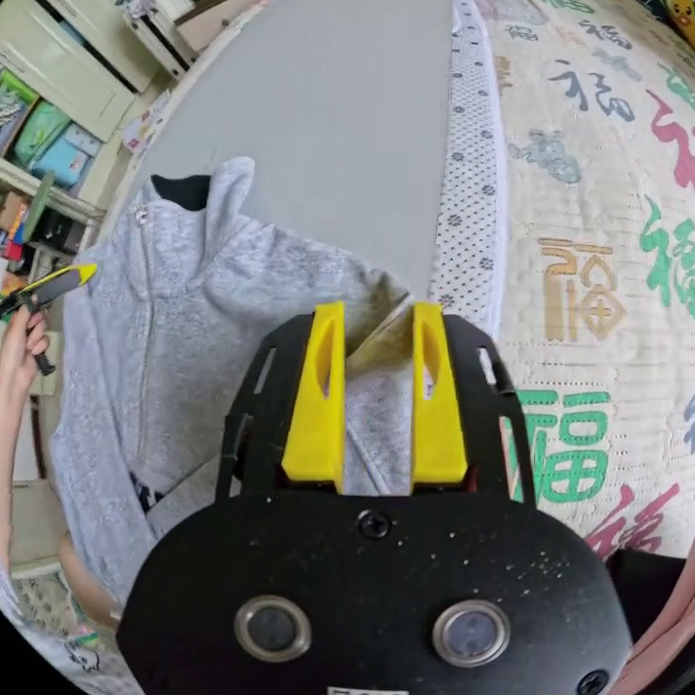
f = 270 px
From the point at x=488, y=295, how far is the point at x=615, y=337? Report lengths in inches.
4.1 in.
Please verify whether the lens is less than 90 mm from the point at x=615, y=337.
No.
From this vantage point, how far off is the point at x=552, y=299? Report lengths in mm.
153 mm.
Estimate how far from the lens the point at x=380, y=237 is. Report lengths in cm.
18.5 cm.
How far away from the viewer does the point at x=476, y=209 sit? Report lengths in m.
0.167 m.
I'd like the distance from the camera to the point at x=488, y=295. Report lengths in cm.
16.4 cm.
